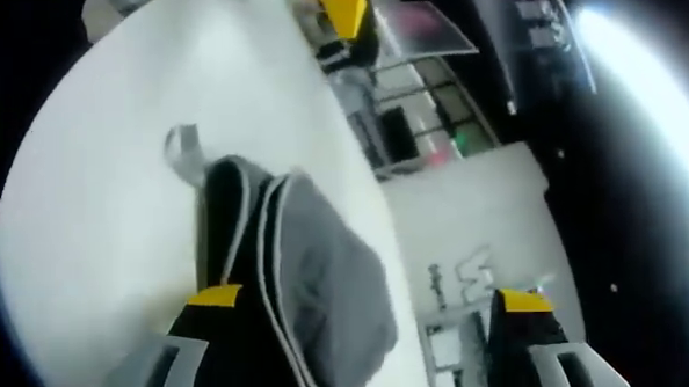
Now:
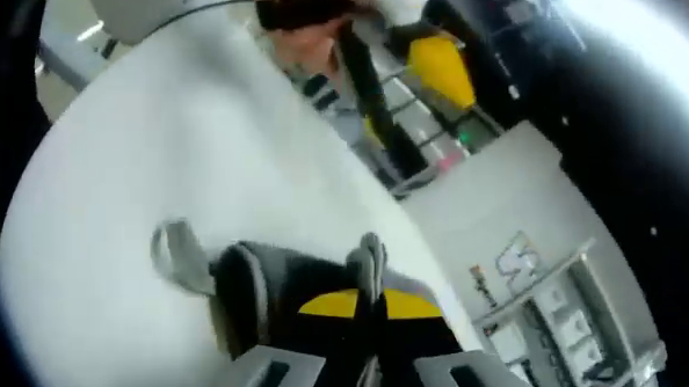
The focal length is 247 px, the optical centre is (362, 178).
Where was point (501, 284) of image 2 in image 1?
[455, 289]
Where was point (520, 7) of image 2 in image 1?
[543, 32]
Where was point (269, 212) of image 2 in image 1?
[260, 143]
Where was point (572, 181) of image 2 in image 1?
[551, 213]
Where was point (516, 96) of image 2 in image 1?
[513, 112]
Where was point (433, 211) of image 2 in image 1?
[409, 200]
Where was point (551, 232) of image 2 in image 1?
[517, 254]
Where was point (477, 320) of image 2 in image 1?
[422, 317]
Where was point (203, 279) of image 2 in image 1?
[197, 174]
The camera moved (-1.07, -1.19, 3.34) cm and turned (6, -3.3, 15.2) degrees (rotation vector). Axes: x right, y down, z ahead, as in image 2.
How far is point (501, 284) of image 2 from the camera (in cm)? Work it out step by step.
In image 1: (455, 289)
Lens distortion: too large to triangulate
Depth by eye: about 214.0 cm
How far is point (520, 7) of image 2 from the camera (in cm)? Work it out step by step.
In image 1: (543, 32)
Lens distortion: too large to triangulate
Depth by eye: about 44.2 cm
